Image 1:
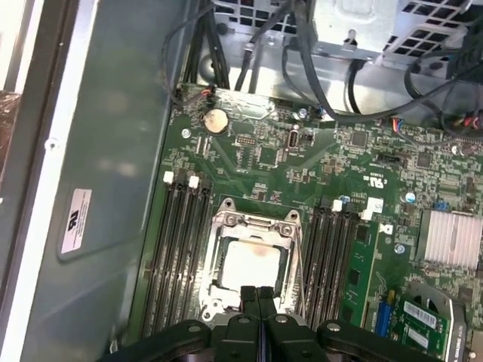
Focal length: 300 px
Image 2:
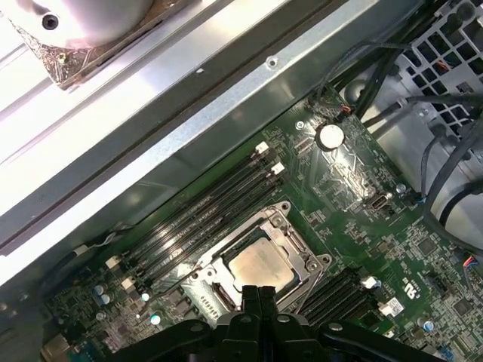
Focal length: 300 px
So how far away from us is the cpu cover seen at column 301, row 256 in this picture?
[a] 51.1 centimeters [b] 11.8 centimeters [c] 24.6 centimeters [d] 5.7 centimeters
c
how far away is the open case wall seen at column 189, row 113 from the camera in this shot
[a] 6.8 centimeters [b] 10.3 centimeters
b
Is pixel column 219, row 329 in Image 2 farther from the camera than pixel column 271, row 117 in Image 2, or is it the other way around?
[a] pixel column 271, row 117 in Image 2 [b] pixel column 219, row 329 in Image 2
a
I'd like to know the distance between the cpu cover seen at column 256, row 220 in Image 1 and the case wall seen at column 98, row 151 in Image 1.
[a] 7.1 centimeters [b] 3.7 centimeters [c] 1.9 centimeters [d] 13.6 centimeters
d
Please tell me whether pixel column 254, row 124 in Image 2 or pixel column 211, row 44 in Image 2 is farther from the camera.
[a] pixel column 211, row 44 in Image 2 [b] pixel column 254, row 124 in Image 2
a
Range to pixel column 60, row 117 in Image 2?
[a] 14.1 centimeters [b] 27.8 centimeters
b
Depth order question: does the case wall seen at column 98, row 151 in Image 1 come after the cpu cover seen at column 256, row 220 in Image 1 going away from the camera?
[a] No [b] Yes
a
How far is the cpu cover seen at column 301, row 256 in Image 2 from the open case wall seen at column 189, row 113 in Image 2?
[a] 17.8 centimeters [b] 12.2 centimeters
a
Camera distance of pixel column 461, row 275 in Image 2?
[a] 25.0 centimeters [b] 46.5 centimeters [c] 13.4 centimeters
a
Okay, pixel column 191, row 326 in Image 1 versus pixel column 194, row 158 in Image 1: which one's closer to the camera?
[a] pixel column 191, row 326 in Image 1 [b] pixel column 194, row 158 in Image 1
a
